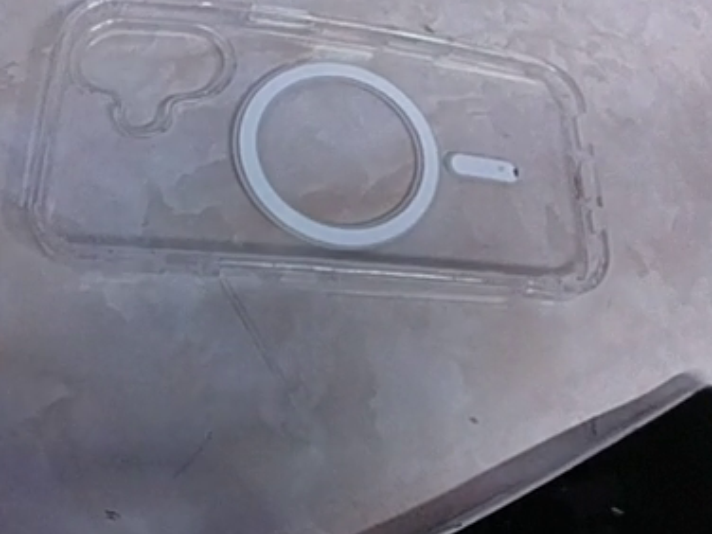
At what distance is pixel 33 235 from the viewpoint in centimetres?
14.8

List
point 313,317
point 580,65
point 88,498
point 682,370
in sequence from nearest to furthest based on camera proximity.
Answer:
point 88,498 < point 313,317 < point 682,370 < point 580,65

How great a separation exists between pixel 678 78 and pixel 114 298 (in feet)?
0.698

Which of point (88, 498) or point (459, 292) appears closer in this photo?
point (88, 498)

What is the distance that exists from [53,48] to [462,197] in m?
0.120

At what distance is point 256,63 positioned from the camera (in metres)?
0.179

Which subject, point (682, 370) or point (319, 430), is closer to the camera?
point (319, 430)

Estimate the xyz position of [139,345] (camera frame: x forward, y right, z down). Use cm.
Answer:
(14.7, -5.0, 1.7)

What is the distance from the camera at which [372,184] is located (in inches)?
6.96

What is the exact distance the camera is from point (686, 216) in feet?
0.680

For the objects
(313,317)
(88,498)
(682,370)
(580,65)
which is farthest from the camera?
(580,65)

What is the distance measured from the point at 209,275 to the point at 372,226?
0.144 feet

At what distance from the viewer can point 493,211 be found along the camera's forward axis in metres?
0.185

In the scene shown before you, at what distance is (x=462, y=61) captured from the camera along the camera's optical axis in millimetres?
200

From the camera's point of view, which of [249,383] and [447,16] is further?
[447,16]

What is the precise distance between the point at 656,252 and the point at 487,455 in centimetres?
8.9

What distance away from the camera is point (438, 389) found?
16.3 cm

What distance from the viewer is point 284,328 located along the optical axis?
0.158m

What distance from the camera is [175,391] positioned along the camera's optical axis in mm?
146

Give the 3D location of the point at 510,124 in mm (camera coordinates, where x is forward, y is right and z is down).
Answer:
(197, 47, -44)

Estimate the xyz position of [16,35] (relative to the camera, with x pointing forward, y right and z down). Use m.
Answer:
(0.163, -0.093, -0.067)

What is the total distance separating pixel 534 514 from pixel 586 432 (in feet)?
0.099

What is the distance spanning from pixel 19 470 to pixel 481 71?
170 millimetres
